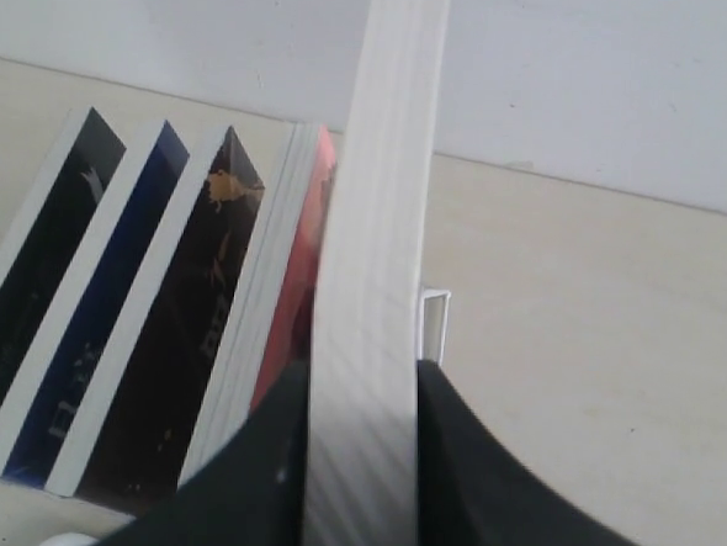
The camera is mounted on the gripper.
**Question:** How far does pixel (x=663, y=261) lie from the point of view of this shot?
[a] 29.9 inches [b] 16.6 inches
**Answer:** [b]

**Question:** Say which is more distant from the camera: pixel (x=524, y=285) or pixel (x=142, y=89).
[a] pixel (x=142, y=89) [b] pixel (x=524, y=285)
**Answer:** [a]

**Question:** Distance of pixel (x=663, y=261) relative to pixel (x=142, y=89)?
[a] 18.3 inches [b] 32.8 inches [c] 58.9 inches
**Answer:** [a]

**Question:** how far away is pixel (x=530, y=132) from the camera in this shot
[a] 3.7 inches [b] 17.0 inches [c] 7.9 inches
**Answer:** [b]

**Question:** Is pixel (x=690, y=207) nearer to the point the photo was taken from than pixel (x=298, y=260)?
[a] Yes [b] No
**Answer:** [b]

